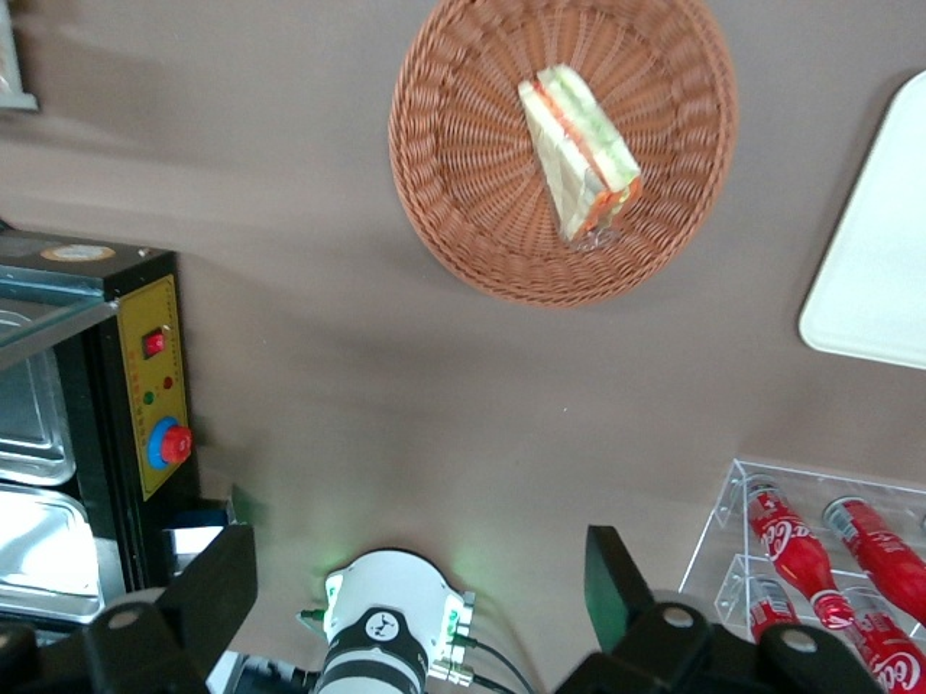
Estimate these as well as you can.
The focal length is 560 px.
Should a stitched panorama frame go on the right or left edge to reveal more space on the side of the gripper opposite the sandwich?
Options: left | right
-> left
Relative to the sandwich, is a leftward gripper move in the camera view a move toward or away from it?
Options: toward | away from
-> away from
